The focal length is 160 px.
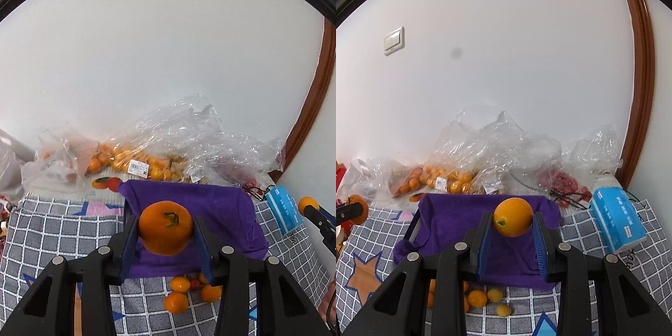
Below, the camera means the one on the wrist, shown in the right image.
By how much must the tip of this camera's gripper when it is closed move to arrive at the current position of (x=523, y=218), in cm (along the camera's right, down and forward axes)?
(0.5, -0.6, -1.6)

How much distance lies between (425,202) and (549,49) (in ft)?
1.74

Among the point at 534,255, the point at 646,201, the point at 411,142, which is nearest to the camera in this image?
the point at 534,255

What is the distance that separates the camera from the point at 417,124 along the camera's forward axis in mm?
464

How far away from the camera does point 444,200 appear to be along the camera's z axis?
1.315ft

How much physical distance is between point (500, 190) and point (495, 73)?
0.32 metres

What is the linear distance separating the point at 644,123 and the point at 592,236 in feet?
1.35

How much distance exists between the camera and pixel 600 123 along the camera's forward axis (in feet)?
1.42

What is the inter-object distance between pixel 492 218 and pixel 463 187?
0.35 m

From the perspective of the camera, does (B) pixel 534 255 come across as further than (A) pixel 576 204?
No

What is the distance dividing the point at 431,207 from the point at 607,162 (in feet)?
1.65

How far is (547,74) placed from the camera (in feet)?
1.23

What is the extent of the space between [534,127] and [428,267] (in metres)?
0.45

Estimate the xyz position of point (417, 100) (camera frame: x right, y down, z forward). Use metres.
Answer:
(-0.274, -0.215, 0.419)

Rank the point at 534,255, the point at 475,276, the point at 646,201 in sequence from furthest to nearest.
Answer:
the point at 646,201
the point at 534,255
the point at 475,276

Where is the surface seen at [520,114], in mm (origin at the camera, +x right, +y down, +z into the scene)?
(45, -155, 443)

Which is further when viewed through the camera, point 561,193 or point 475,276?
point 561,193

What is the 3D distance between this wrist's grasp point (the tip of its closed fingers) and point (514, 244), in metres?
0.21

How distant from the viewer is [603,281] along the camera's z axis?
4.8cm

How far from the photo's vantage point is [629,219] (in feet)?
0.80

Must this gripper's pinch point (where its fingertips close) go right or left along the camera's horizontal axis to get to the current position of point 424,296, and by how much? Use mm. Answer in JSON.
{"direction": "left", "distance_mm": 47}

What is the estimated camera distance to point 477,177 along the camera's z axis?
1.360 feet

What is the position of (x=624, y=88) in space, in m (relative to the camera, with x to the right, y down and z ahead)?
(0.385, -0.267, 0.356)

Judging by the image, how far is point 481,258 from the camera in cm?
7.0

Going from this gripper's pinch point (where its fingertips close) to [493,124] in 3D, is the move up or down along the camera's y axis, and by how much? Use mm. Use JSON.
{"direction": "up", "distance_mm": 168}

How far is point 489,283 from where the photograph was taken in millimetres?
229

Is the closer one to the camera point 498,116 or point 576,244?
point 576,244
